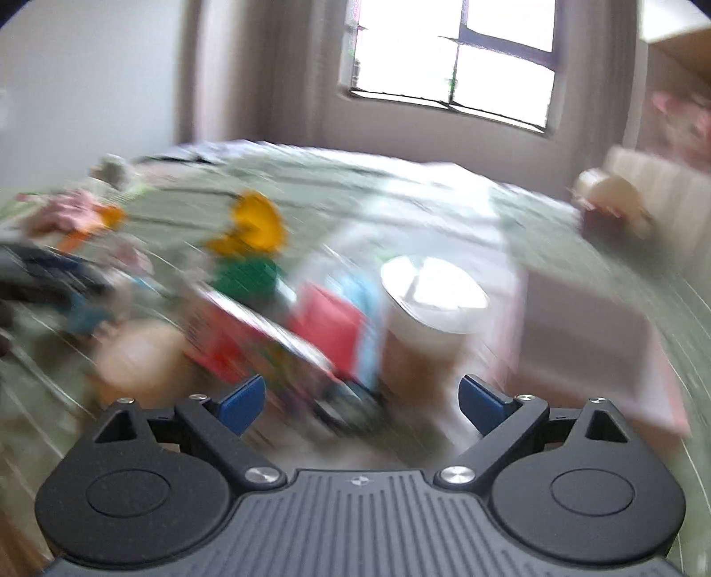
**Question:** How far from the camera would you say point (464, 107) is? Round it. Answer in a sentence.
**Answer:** It's about 181 centimetres away.

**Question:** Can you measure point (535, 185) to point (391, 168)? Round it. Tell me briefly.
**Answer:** About 133 centimetres, straight-line.

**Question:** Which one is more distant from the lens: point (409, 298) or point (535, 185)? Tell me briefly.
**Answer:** Point (535, 185), by depth.

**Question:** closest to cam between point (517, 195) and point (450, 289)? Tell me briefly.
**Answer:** Closer: point (450, 289)

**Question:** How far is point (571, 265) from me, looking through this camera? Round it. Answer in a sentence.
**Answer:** It's about 55 centimetres away.

